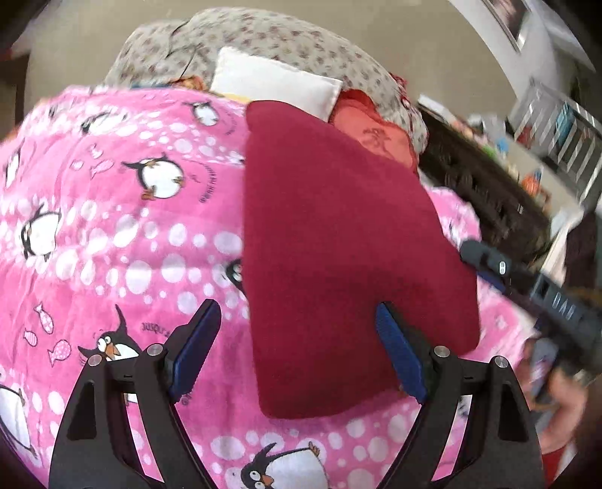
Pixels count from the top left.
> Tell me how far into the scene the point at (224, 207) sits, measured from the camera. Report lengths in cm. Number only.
15.3
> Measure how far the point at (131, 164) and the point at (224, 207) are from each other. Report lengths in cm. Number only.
8.1
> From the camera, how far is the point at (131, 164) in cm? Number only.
13.0
